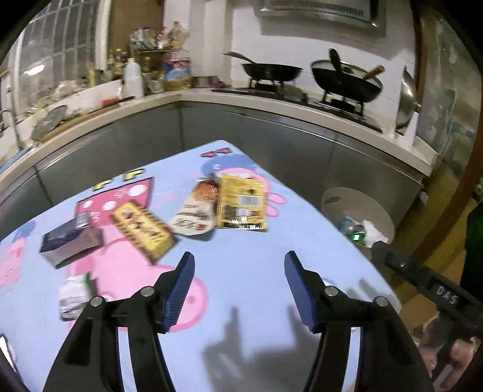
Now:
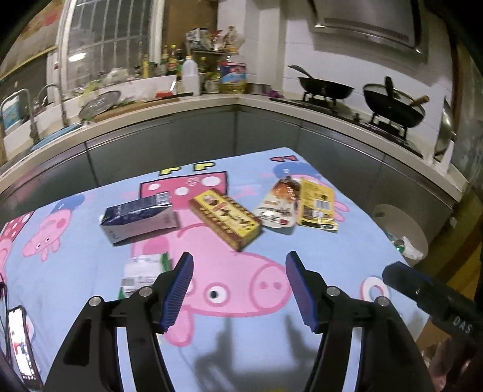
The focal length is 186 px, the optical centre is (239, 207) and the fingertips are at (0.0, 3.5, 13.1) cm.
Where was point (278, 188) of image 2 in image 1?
[199, 189]
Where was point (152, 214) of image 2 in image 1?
[74, 236]
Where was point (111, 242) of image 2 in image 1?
[53, 265]
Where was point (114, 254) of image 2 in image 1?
[55, 277]
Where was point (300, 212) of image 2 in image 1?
[220, 213]
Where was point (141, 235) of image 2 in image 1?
[73, 256]
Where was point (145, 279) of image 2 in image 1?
[74, 299]
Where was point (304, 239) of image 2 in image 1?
[224, 243]
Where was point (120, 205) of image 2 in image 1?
[53, 230]
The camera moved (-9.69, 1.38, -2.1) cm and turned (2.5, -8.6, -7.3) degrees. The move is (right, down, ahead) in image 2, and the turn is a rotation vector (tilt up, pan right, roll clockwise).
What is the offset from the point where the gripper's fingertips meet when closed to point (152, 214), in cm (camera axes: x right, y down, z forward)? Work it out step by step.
Match in image 1: (74, 236)
Lens distortion: too large to triangulate
Depth by eye ≈ 25.8 cm
Right of the camera ≈ -13.0 cm
Down from the camera ≈ 1.1 cm
From the fingertips = (right, down, depth) - fingertips = (-13.0, 1.1, 25.8) - (0.0, 3.5, 13.1) = (-13.0, -2.4, 12.7) cm
Between the fingers? no
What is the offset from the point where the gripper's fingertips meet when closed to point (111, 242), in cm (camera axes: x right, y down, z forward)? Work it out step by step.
Match in image 1: (53, 265)
Lens distortion: too large to triangulate
Depth by eye ≈ 25.2 cm
Right of the camera ≈ -21.1 cm
Down from the camera ≈ 5.8 cm
From the fingertips = (right, down, depth) - fingertips = (-21.1, 5.8, 25.2) - (0.0, 3.5, 13.1) = (-21.1, 2.3, 12.1) cm
Between the fingers? no
